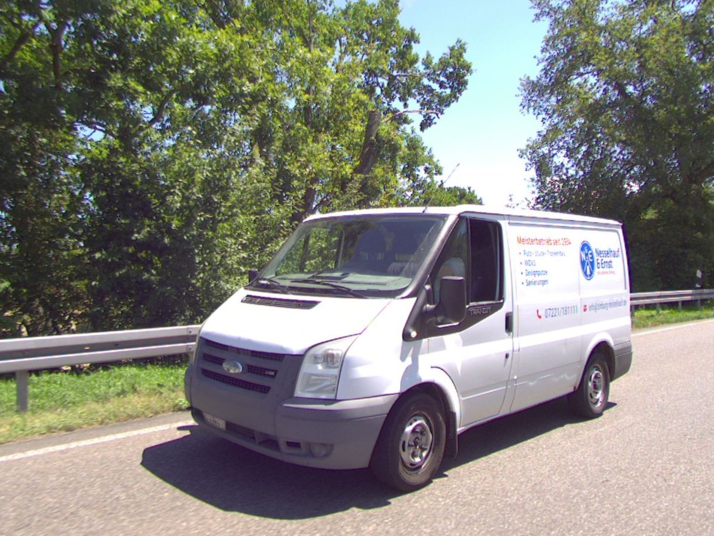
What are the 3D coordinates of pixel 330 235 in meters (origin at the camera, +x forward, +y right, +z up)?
(5.67, -0.27, 0.30)

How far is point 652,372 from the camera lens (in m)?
8.59

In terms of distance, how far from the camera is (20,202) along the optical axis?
964 cm

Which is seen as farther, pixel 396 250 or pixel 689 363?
pixel 689 363

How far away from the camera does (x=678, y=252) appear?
2612cm

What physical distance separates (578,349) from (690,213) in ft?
87.6

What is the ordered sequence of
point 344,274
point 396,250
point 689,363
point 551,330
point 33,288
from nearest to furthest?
point 344,274, point 551,330, point 396,250, point 689,363, point 33,288

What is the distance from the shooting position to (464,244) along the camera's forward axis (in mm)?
4545

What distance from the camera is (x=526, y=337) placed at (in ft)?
16.5

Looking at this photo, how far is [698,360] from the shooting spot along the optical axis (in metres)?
9.83

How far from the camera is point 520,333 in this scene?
4986 millimetres

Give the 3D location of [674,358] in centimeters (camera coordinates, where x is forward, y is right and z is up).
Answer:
(990, 486, -135)

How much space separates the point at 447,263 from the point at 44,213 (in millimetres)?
9385

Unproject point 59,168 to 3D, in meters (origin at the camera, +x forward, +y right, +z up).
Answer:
(9.78, -5.17, 1.66)

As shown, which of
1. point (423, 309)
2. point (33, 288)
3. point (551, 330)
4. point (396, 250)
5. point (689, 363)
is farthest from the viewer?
point (33, 288)

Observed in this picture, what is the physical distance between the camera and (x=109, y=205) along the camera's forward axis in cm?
952

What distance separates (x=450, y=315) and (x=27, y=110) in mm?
6772

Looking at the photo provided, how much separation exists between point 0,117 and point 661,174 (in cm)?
2597

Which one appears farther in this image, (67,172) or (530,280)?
(67,172)

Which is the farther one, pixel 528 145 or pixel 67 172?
pixel 528 145

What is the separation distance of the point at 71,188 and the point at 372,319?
731 centimetres

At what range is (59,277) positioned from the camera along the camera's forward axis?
9.70 m

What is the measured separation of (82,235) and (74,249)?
3.52 feet
